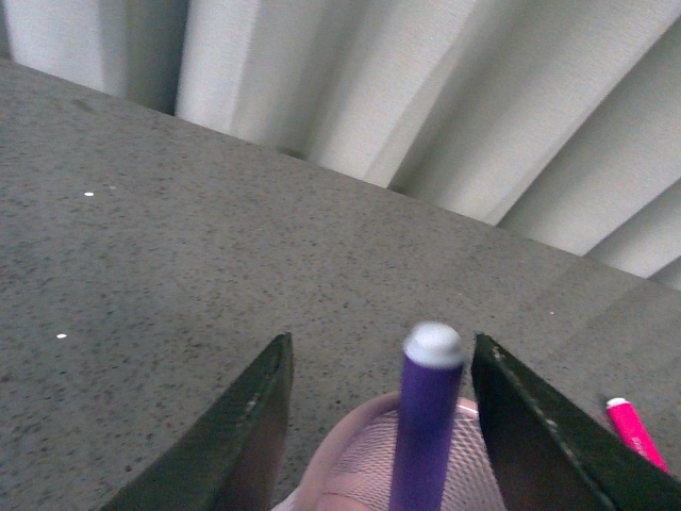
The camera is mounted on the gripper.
To bring the tool in line with the pink pen at <623, 414>, nudge it right.
Depth-wise, along the approach, the pink pen at <623, 414> lies in front of the fingers by 13.4 cm.
